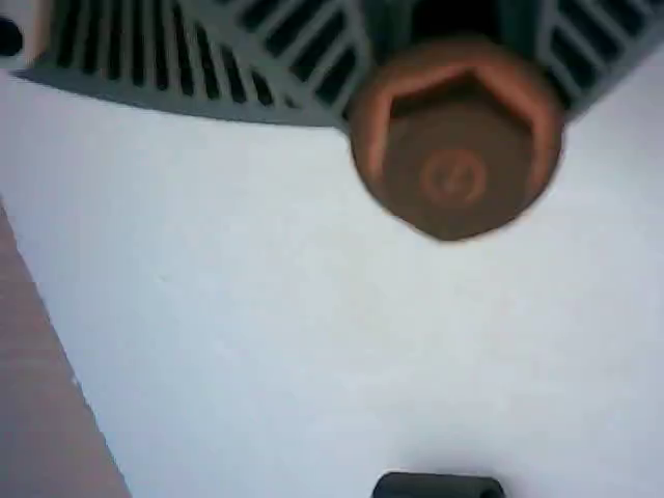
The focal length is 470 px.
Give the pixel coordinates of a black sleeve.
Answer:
(436, 485)

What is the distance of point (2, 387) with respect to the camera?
0.532 ft
